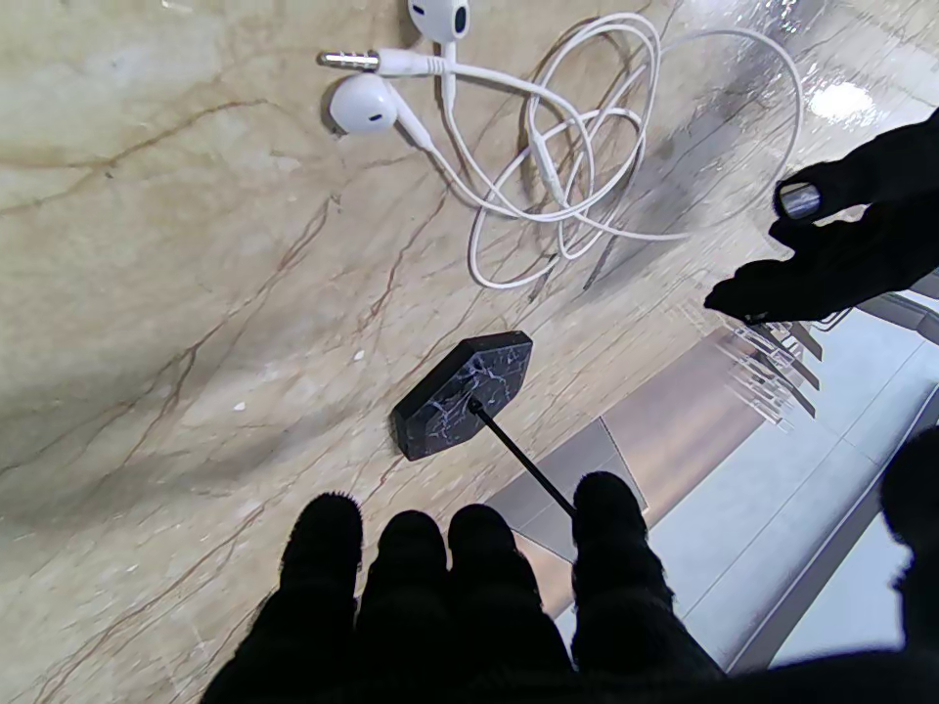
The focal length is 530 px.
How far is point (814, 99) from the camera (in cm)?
36.8
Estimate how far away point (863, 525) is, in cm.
69.3
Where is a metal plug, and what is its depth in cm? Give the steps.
Pixel: (345, 61)
Edges: (316, 61), (380, 61)
Size in the image = 380 - 316 = 64 px
True size ≈ 1.7 cm
Depth = focal length * true size / size in the image = 530 * 1.7 / 64 = 14.1 cm
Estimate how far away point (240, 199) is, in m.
0.14
